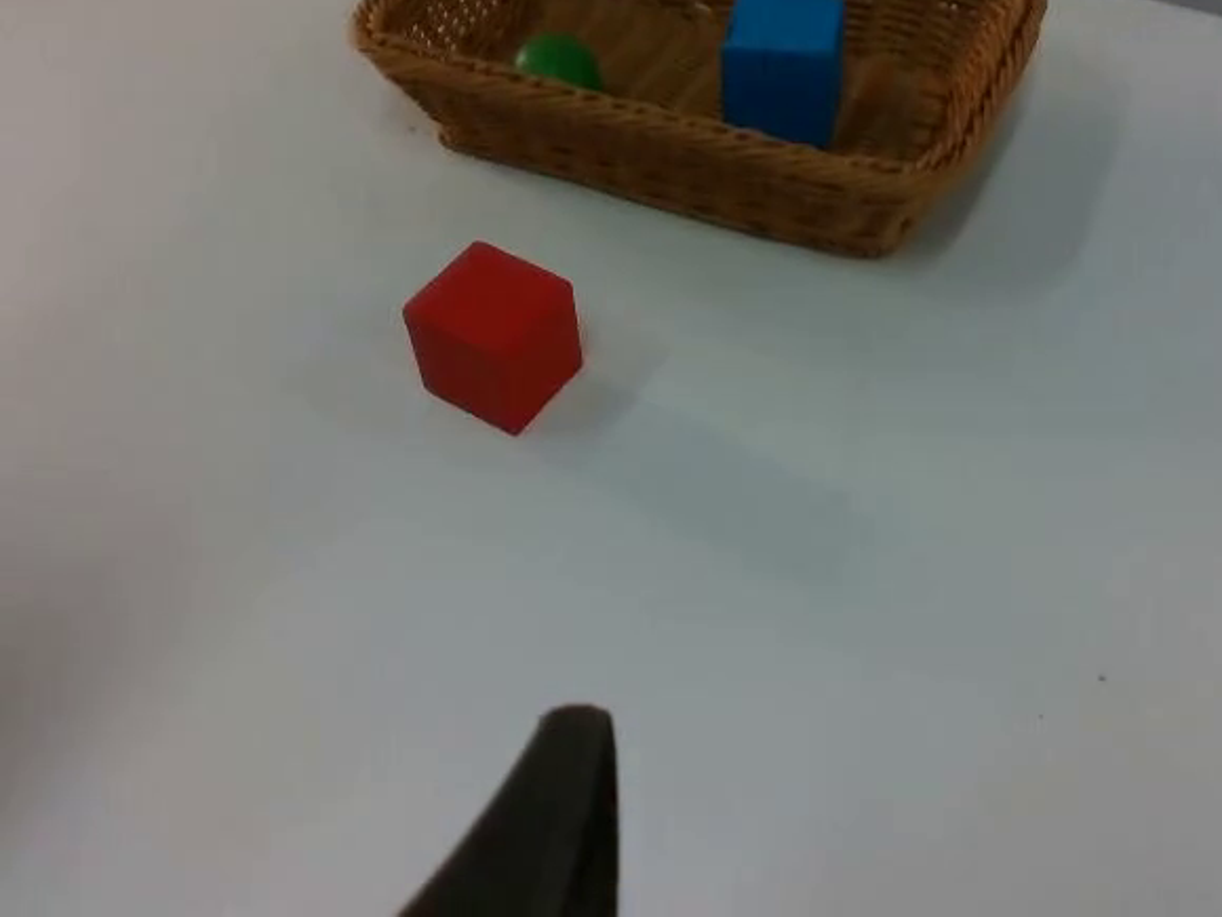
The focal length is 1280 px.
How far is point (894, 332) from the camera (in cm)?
53.8
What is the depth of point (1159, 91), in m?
0.641
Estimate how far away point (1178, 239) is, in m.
0.570
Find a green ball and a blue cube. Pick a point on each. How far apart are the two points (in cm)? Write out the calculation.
Green ball: pixel (559, 57), depth ~ 58.3 cm
Blue cube: pixel (784, 36), depth ~ 55.6 cm
Offset across the image ~ 9.9 cm
Depth offset = 58.3 - 55.6 = 2.7 cm
Total distance = sqrt(offset across the image**2 + depth offset**2) = sqrt(9.9**2 + 2.7**2) = 10.3 cm
